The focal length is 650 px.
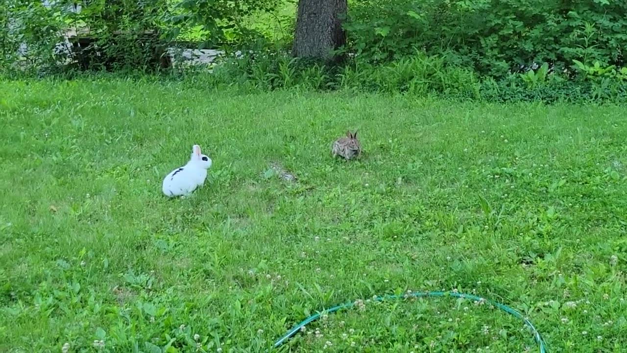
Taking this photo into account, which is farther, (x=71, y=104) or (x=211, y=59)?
(x=211, y=59)

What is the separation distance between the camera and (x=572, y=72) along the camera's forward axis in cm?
730

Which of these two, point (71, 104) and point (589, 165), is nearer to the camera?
point (589, 165)

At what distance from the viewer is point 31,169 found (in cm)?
494

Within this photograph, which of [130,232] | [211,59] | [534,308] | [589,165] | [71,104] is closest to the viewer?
[534,308]

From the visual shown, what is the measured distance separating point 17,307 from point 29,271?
1.17 ft

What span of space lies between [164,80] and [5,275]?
16.9 ft

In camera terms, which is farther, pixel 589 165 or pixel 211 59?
pixel 211 59

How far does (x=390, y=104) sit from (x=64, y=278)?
417 cm

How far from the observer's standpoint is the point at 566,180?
14.5ft

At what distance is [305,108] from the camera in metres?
6.56

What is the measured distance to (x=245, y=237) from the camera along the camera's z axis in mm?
3803

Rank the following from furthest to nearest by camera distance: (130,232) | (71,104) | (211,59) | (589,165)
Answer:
(211,59) → (71,104) → (589,165) → (130,232)

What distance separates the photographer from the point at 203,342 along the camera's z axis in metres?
2.79

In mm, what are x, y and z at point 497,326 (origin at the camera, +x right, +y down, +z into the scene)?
(813, 662, 2877)

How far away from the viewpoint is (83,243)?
3693 millimetres

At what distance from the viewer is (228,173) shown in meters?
4.75

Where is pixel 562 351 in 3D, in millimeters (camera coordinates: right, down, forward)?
(1027, 722, 2691)

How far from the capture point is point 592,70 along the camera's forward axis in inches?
270

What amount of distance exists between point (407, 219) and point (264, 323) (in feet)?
4.51

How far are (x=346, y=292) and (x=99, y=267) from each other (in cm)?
132

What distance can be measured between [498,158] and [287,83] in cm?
333

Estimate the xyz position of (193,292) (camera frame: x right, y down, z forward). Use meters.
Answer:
(-0.59, 0.57, 3.22)
